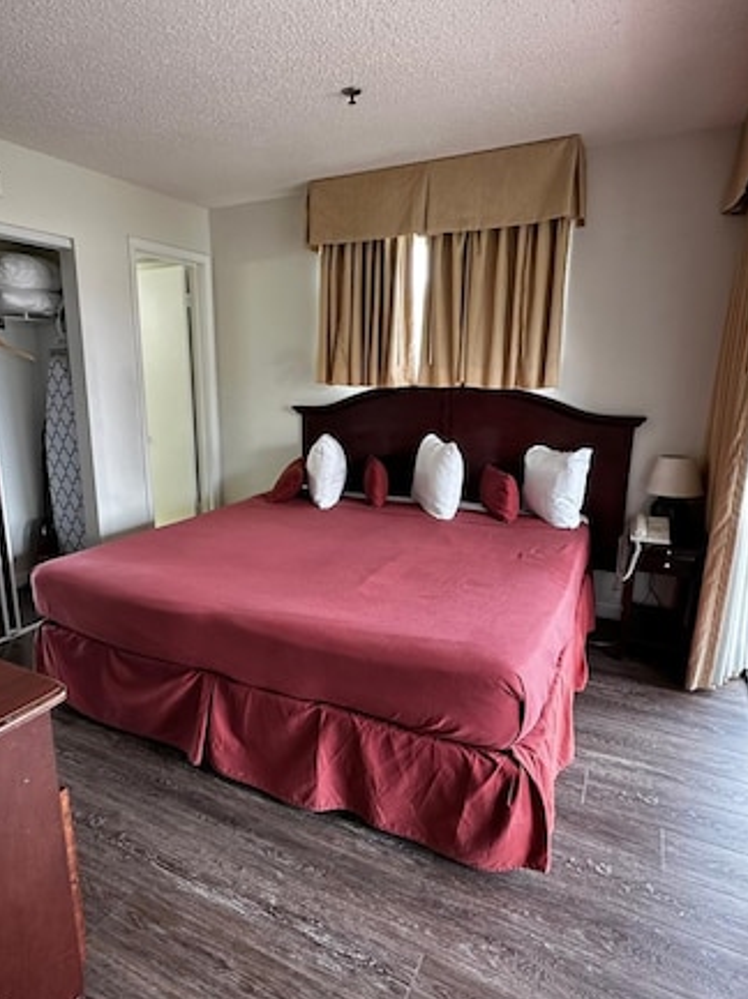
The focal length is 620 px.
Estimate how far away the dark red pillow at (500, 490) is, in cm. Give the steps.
Endpoints: (500, 469), (500, 521)
Actual span ≈ 26.9 cm
Span in pixels = 521 - 469 = 52 px
Depth = focal length * actual span / span in pixels = 620 * 26.9 / 52 = 320.7 cm
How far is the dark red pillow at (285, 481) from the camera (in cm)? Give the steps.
Endpoints: (302, 459), (271, 501)
Actual span ≈ 31.1 cm
Span in pixels = sqrt((302 - 271)^2 + (501 - 459)^2) = 52 px
Depth = focal length * actual span / span in pixels = 620 * 31.1 / 52 = 370.8 cm
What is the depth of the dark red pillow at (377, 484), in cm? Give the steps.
Endpoints: (374, 456), (374, 506)
Actual span ≈ 28.7 cm
Span in pixels = 506 - 456 = 50 px
Depth = focal length * actual span / span in pixels = 620 * 28.7 / 50 = 355.9 cm
